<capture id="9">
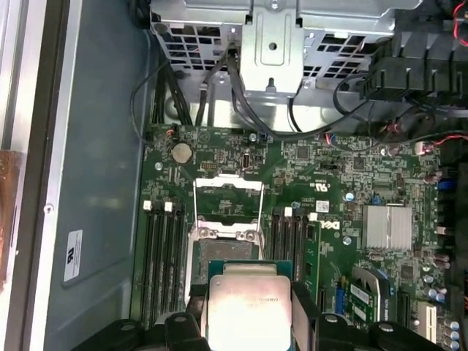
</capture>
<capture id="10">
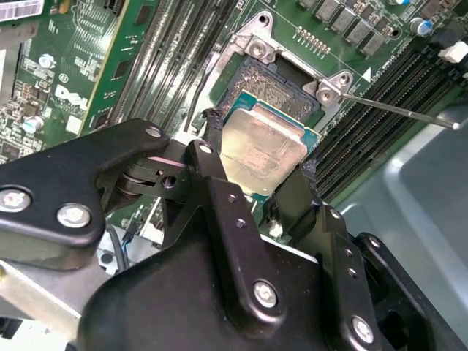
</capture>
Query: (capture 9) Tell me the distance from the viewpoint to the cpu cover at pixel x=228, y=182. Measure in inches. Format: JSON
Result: {"answer_in": 9.8}
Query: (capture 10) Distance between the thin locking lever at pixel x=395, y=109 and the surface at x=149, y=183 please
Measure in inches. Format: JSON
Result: {"answer_in": 4.2}
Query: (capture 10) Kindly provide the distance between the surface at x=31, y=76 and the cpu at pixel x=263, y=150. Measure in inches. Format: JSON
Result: {"answer_in": 5.7}
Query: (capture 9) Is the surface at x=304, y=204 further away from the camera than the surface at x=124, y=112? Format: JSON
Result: {"answer": true}
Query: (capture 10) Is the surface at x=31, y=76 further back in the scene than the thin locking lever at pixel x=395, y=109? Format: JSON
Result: {"answer": true}
